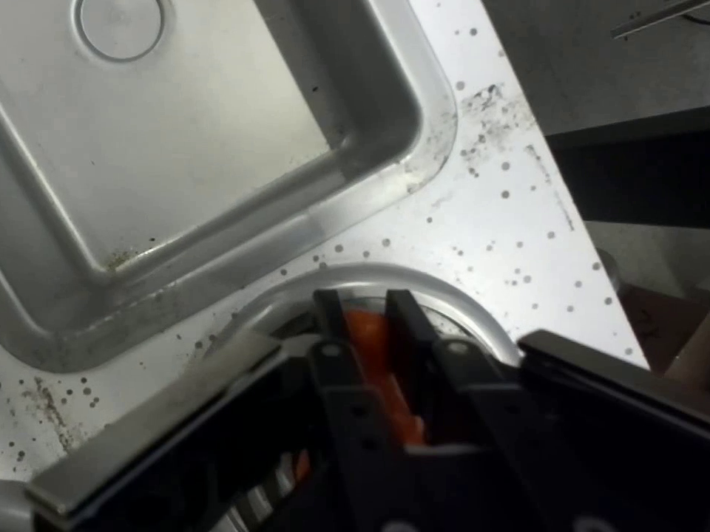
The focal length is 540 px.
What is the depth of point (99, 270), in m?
0.27
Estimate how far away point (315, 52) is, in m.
0.26
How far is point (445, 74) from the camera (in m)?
0.20
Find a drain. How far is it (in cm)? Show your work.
Location: (119, 24)
Edges: (78, 30), (161, 30)
Span in the image = 161 − 78 = 83 px
Actual span ≈ 3.9 cm
Depth = focal length × actual span ÷ span in the image = 540 × 3.9 ÷ 83 = 25.4 cm
